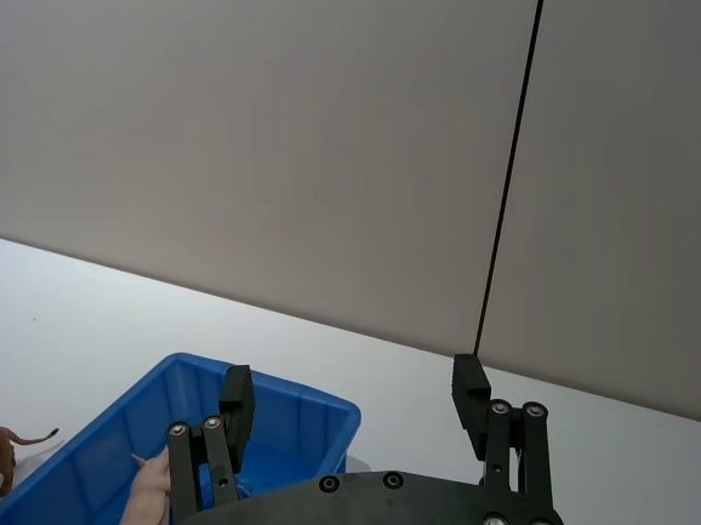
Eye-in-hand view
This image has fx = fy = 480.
Q1. Give a pixel on a pink doll, and its distance along the optical axis in centimeters.
A1. (144, 504), 32.5 centimeters

Q2. Find the box and give the pixel.
A2. (306, 417)

